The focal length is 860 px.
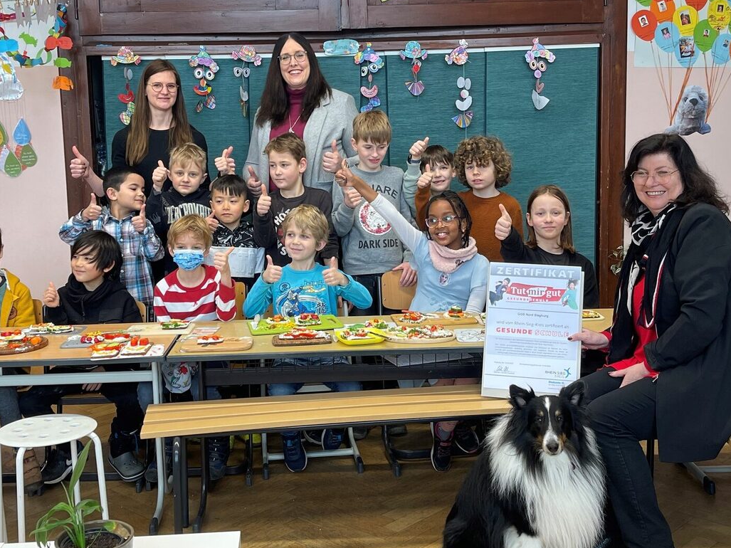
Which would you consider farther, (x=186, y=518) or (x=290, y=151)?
(x=290, y=151)

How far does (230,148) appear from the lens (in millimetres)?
4330

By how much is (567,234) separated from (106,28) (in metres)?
2.83

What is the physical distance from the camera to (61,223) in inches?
196

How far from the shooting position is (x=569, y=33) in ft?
16.6

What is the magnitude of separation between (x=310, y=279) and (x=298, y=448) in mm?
711

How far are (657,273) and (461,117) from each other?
2.55m

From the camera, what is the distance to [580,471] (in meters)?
2.44

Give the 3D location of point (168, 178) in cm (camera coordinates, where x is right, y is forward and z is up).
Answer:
(-98, 421, 48)

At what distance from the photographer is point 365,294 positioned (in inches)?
145

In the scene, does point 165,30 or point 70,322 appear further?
point 165,30

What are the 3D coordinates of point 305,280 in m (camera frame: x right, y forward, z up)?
(-0.26, 3.65, -0.03)

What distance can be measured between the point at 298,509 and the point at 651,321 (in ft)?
4.82

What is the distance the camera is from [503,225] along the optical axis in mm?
3608

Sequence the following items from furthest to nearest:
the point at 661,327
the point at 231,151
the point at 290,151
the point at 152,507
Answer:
the point at 231,151 → the point at 290,151 → the point at 152,507 → the point at 661,327

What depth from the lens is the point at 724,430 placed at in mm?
2605

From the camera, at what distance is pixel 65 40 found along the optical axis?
4.52 meters

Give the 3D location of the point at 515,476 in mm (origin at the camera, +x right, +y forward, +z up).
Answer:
(413, 2403, -559)

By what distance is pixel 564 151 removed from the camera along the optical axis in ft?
16.9

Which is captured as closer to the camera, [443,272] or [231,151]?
[443,272]

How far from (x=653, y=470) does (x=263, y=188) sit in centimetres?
215

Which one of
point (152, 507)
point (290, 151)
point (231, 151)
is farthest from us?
point (231, 151)

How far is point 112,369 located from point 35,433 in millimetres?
980
